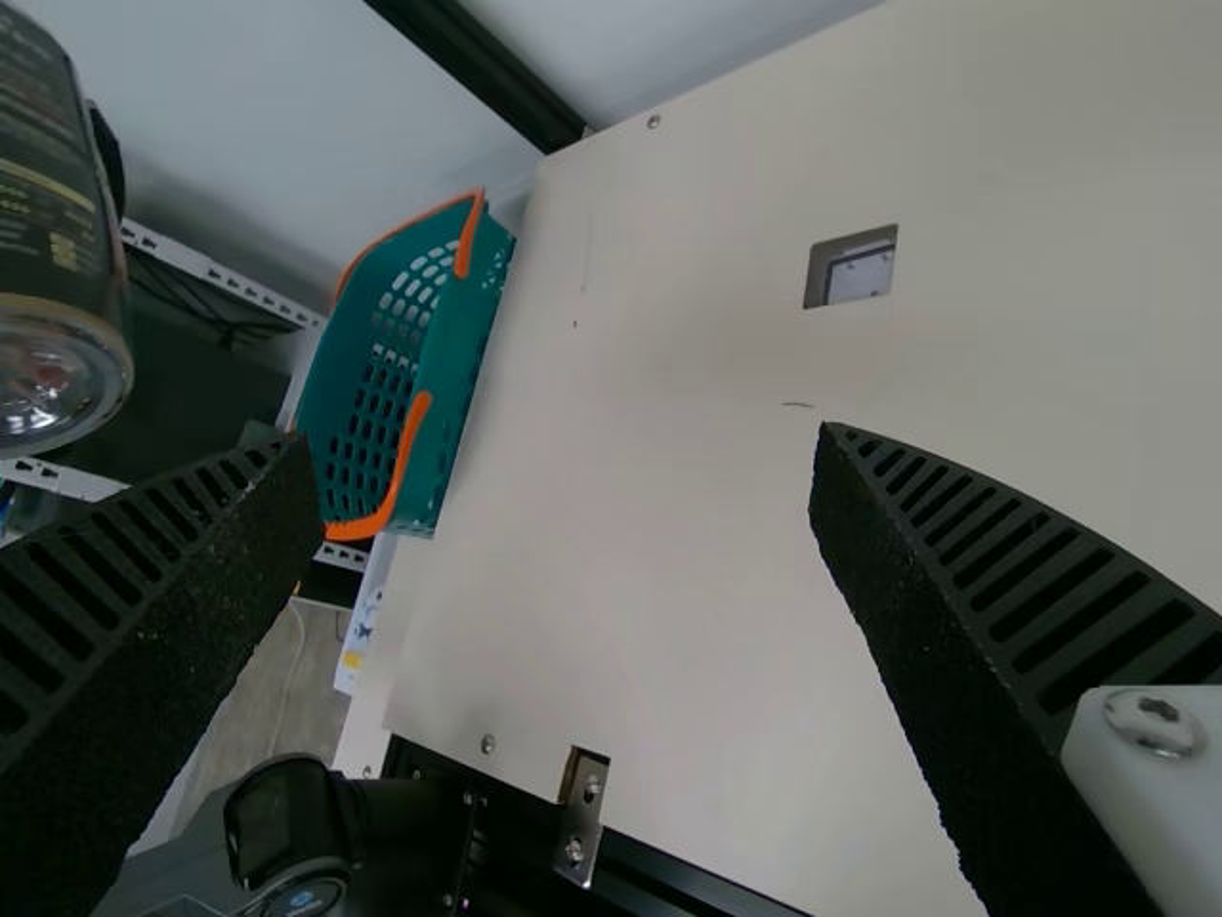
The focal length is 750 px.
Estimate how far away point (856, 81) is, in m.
0.542
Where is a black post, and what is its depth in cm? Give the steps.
Pixel: (480, 67)
Endpoints: (461, 82), (497, 40)
Apparent span = √((497 − 461)² + (82 − 40)²) = 55 px
Real span ≈ 5.2 cm
Distance = focal length × real span ÷ apparent span = 750 × 5.2 ÷ 55 = 70.9 cm
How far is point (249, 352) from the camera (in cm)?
137.6
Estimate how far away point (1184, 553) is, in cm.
32.3
